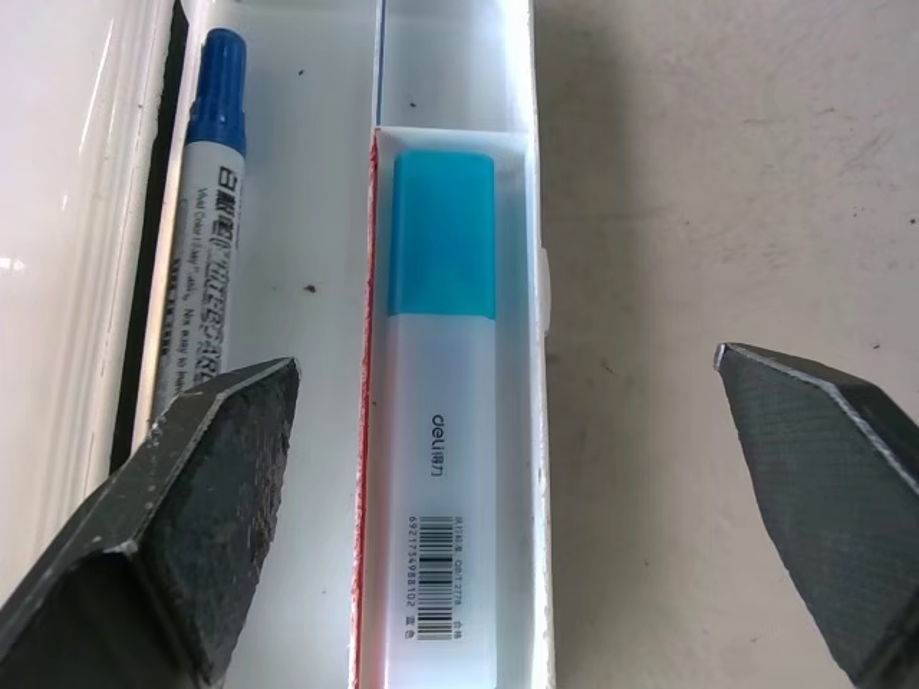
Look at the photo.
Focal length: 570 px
How wide is the blue cap seen at (441,261) from the gripper's point of view? Tell me briefly.
In reality, the blue cap seen at (441,261) is 2.3 centimetres wide.
What's the depth to the blue-capped marker seen at (193,350)? Tell me briefly.
The blue-capped marker seen at (193,350) lies at roughly 11.7 centimetres from the camera.
